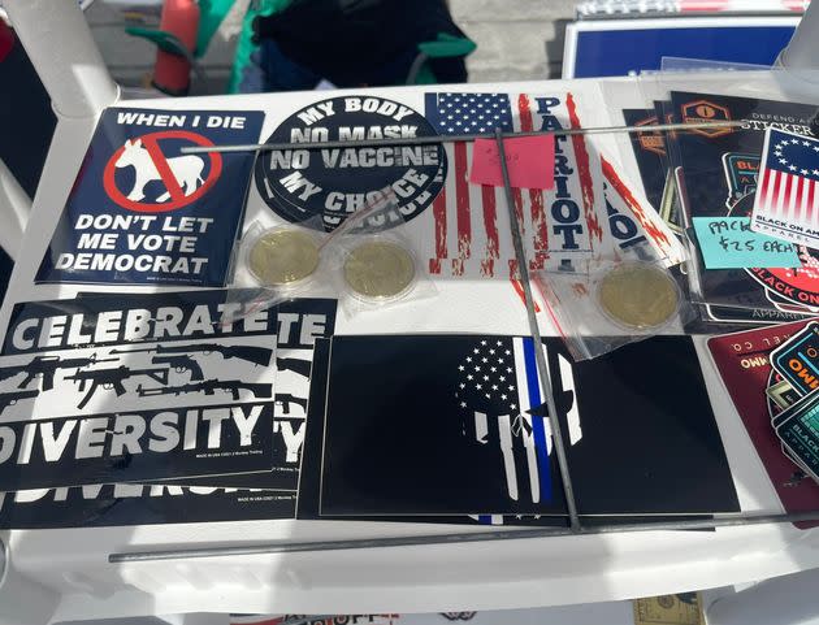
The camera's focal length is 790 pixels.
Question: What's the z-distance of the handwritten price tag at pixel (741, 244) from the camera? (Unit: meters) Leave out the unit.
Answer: 0.396

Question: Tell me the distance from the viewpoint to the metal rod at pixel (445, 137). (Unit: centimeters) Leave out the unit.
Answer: 44.0

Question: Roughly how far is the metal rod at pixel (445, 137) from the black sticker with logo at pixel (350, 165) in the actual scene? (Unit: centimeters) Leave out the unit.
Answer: 5.6

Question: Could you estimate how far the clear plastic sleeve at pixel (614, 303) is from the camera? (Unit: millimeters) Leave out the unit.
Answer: 384

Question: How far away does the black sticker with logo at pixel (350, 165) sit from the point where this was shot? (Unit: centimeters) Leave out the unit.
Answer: 43.1

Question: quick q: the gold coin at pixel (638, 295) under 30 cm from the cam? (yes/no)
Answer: no

